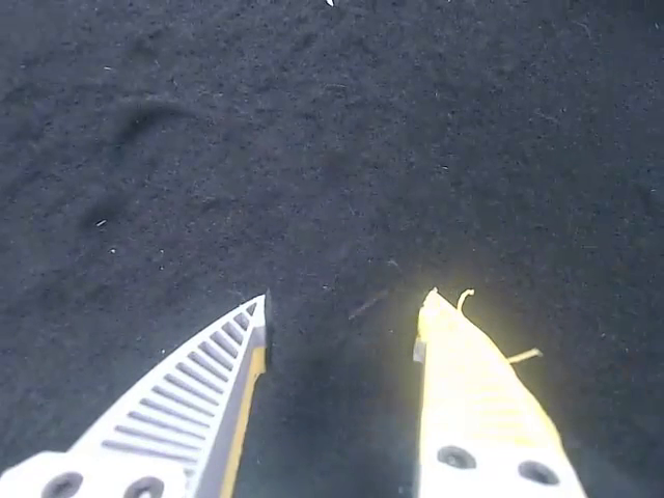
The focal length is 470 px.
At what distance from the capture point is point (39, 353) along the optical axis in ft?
0.500

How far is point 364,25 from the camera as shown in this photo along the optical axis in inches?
9.22

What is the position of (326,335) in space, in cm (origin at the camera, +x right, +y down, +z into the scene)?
(0.2, 3.5, 17.2)

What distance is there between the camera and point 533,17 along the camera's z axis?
0.261 metres

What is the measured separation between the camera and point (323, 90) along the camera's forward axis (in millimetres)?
214

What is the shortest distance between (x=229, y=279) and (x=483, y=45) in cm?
17.9

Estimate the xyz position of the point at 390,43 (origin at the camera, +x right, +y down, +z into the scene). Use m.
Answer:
(0.035, -0.097, 0.233)

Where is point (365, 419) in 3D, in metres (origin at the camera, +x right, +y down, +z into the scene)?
(0.016, 0.062, 0.164)

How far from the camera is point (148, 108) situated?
0.193 m

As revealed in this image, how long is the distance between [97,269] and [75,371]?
0.035 metres

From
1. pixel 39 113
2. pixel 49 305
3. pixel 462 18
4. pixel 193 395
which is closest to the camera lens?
pixel 193 395

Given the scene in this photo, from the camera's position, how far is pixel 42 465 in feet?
0.231

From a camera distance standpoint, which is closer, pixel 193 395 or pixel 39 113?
pixel 193 395

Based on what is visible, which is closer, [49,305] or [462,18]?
[49,305]

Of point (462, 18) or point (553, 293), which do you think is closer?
point (553, 293)

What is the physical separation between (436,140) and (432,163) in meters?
0.013

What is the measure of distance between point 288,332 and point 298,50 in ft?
0.432

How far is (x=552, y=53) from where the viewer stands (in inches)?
9.96

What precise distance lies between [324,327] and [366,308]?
0.060 ft

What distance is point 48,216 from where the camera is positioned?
0.556 ft

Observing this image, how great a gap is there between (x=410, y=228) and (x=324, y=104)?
68mm

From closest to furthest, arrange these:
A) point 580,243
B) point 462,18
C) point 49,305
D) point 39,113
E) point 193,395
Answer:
1. point 193,395
2. point 49,305
3. point 39,113
4. point 580,243
5. point 462,18

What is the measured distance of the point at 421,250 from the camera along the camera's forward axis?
193 millimetres
